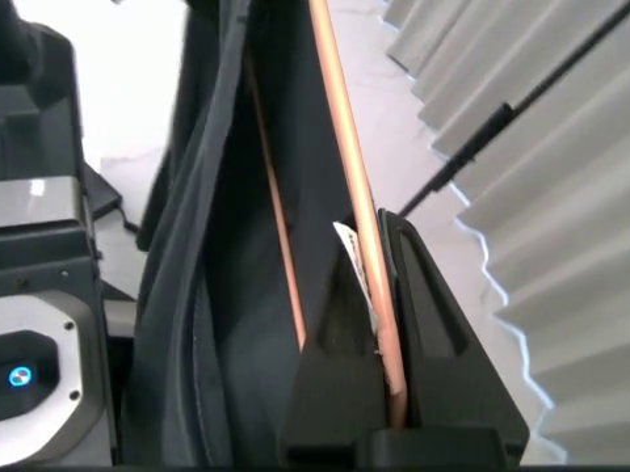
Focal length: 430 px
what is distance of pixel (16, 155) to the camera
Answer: 0.44 m
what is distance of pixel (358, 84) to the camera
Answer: 1.89 m
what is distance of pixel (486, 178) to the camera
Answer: 1.66 m
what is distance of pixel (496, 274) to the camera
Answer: 1.60 m
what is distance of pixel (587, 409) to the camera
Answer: 1.24 m
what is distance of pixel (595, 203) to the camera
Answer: 1.25 m
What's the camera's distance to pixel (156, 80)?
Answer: 1.49 m
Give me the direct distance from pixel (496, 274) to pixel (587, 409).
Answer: 0.54 m
